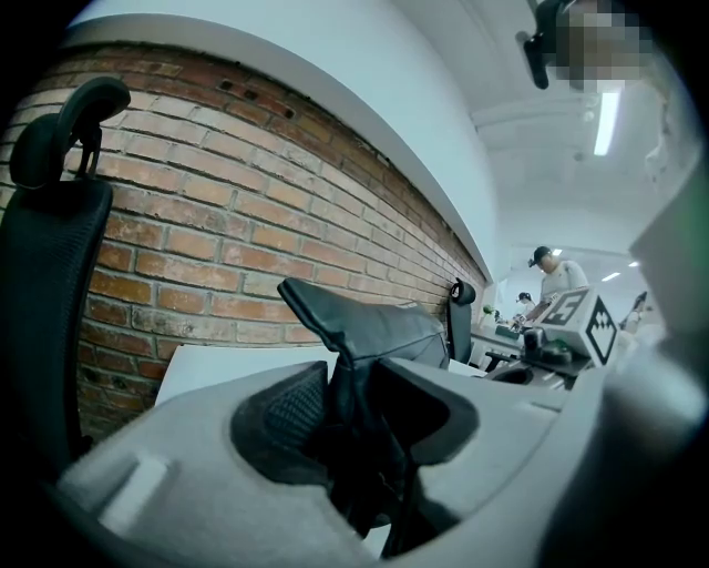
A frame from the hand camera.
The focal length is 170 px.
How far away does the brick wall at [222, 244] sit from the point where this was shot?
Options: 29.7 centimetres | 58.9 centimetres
29.7 centimetres
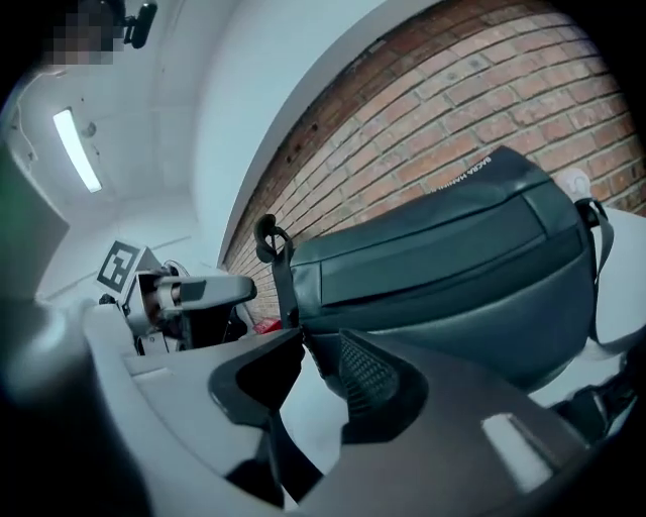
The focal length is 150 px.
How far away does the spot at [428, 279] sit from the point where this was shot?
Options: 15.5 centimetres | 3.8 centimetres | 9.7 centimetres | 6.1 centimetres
9.7 centimetres
